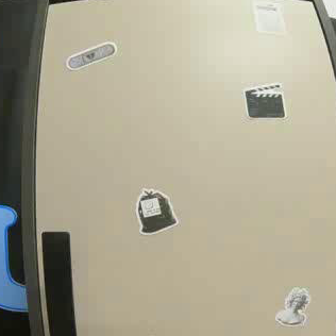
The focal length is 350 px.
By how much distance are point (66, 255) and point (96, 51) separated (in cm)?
26.8

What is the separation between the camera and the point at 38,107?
37.7 centimetres

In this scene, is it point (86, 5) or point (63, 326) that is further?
point (86, 5)

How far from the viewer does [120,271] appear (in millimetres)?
346

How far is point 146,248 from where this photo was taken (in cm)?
34.9

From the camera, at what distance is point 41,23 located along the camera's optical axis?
15.52 inches

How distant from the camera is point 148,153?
1.194 ft

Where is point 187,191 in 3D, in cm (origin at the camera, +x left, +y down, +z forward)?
(-2.0, 2.8, 35.7)

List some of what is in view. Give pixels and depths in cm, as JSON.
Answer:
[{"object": "cabinet door", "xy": [192, 236], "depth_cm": 35.0}]

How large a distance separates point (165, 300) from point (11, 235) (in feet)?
1.918

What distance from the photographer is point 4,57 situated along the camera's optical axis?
0.831 meters

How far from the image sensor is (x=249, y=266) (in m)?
0.344

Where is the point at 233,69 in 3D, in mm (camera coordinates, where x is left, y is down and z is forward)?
(-74, -128, 376)

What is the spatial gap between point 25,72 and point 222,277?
2.547 ft

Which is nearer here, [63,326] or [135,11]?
[63,326]

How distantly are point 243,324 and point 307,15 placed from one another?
435 mm

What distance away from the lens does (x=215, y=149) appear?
1.190 ft
